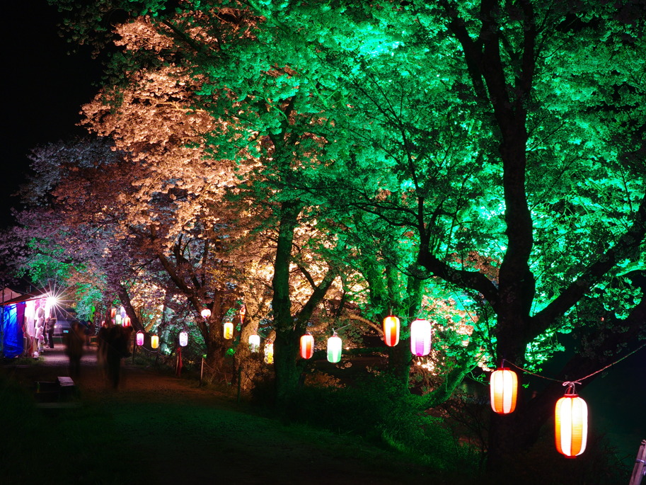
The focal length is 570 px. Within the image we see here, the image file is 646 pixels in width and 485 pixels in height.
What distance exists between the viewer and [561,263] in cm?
1018

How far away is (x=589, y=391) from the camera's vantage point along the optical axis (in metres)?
33.6

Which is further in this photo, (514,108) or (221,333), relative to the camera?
(221,333)

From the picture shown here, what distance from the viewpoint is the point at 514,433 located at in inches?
338

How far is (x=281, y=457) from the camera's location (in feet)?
35.6

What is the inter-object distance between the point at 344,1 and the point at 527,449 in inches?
369

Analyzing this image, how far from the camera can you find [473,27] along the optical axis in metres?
10.2

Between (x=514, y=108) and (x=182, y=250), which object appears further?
(x=182, y=250)

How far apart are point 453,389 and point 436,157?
8.50 meters

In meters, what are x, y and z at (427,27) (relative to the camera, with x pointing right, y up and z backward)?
(1.99, 4.12, -11.00)

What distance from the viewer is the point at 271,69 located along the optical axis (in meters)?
16.7

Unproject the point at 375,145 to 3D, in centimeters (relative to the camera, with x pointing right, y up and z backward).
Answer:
(100, 184, -1091)

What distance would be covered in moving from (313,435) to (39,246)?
22.7m

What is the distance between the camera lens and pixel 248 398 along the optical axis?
1887 centimetres

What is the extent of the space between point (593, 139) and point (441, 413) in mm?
11559

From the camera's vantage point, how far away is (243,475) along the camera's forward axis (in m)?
9.19

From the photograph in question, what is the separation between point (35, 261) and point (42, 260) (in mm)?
415

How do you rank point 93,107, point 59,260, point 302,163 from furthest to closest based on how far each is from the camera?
point 59,260, point 93,107, point 302,163

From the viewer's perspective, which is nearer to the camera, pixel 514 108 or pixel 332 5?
pixel 514 108

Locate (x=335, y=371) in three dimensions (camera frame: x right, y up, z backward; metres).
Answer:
(0.94, -9.49, -42.28)

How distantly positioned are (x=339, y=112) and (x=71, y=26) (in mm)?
7747

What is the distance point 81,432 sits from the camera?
36.3ft

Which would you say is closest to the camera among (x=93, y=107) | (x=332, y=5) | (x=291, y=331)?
(x=332, y=5)
